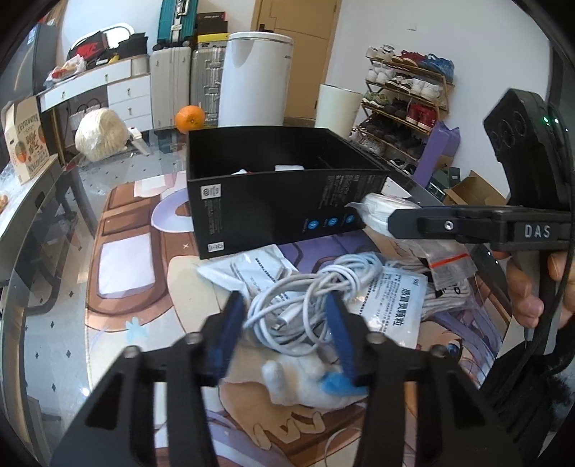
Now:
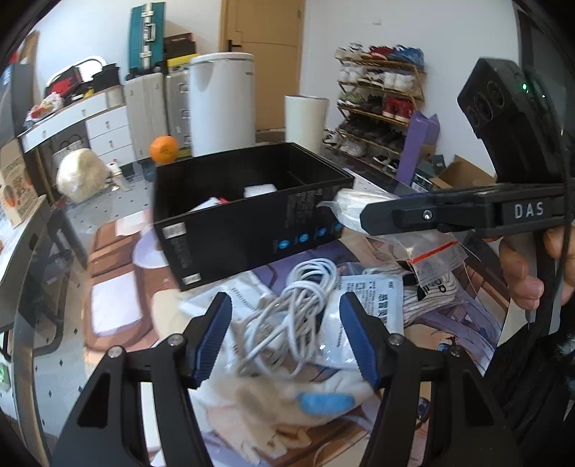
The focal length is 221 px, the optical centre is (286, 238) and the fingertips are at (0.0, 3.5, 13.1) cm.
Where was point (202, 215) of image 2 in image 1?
[240, 180]
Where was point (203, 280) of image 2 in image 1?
[226, 250]
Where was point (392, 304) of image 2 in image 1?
[413, 300]
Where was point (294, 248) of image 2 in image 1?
[321, 230]
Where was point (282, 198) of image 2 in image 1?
[321, 177]
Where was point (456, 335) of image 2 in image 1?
[464, 338]
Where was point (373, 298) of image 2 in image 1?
[396, 290]
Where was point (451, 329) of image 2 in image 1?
[460, 331]
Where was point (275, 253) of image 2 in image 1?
[303, 232]
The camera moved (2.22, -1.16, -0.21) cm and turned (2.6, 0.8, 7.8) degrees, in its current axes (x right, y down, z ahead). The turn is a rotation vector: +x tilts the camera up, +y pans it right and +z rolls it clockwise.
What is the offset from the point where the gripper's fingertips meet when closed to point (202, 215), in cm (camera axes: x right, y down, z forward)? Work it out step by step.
Same point in image 1: (240, 180)
Lens distortion: too large to triangulate
Depth ≈ 14.2 cm
Right of the camera ≈ -5.7 cm
Down from the camera ≈ -1.6 cm
From the fingertips = (right, down, depth) - fingertips = (-5.7, -1.6, 14.2) - (0.0, 3.5, 13.1) = (-5.7, -5.1, 1.1) cm
Between the fingers? no
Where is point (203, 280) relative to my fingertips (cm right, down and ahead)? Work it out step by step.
Same point in image 1: (226, 250)
Lens distortion: too large to triangulate
Depth ≈ 17.8 cm
Right of the camera ≈ -7.1 cm
Down from the camera ≈ 3.6 cm
From the fingertips = (right, down, depth) - fingertips = (-7.1, 3.6, 17.8) - (0.0, 3.5, 13.1) = (-7.1, 0.1, 4.7) cm
Between the fingers? no
